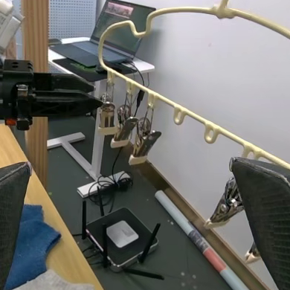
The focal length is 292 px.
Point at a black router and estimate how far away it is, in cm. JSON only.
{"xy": [122, 235], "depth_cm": 110.3}
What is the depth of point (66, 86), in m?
0.303
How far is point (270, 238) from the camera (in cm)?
8.2
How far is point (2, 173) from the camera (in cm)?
8.7
